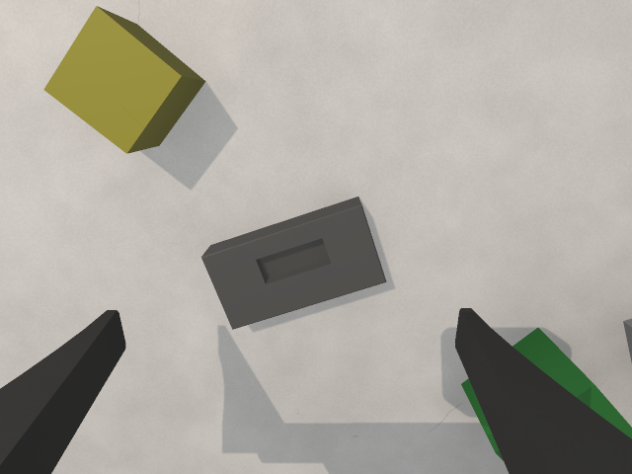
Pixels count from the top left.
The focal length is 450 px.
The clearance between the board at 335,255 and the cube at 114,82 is 1.8 inches.
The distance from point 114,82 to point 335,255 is 3.8 inches.
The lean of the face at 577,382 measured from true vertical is 0°.
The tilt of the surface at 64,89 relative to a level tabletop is 0°.
